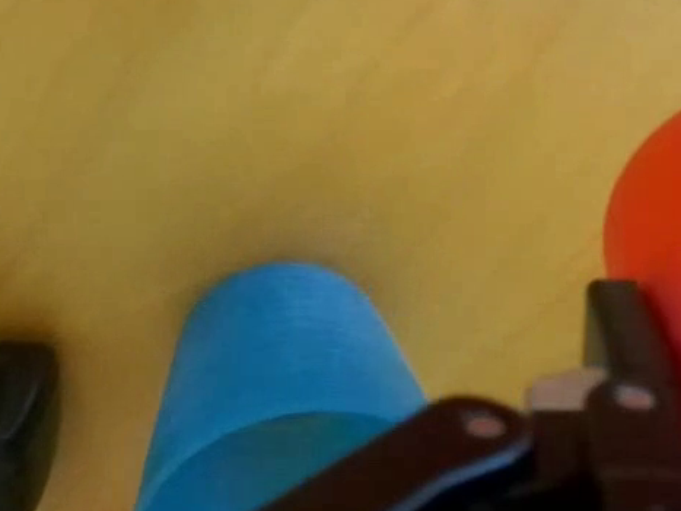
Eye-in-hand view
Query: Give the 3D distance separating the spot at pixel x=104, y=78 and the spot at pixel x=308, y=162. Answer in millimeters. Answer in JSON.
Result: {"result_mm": 56}
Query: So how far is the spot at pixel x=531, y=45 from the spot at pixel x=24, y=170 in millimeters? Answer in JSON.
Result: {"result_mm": 134}
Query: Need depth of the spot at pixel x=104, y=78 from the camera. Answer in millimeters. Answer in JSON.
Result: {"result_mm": 270}
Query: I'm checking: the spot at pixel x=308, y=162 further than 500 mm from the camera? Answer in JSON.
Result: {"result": false}
